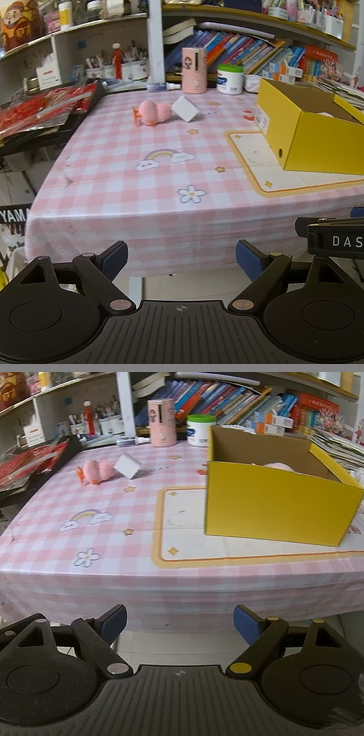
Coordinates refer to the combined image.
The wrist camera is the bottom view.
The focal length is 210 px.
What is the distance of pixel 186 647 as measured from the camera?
88.0cm

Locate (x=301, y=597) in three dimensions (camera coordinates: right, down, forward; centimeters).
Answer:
(19.1, 6.9, 29.0)

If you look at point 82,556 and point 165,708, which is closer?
point 165,708

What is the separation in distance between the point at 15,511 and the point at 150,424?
921 millimetres

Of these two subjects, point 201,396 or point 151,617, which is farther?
point 201,396

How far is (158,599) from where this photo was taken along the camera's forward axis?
29.1 cm

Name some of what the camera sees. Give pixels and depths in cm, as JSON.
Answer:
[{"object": "small pink plush", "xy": [95, 471], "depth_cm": 41.5}, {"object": "white block", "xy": [128, 466], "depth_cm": 42.0}, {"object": "yellow cardboard box", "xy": [279, 512], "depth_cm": 25.8}, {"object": "pink checked table", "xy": [119, 551], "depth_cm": 29.0}]

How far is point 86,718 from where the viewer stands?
1.28 inches

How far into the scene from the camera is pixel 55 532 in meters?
0.328

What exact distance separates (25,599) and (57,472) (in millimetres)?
414

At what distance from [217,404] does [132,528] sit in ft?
2.067

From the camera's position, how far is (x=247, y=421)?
2.133 feet

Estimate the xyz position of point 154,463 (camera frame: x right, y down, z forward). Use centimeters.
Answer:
(-7.0, -23.6, 50.8)

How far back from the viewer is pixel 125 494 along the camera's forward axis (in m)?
0.401

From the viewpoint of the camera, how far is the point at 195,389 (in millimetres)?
585

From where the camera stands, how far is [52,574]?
0.870 ft

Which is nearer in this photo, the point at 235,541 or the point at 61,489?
the point at 235,541

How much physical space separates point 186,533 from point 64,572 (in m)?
0.188
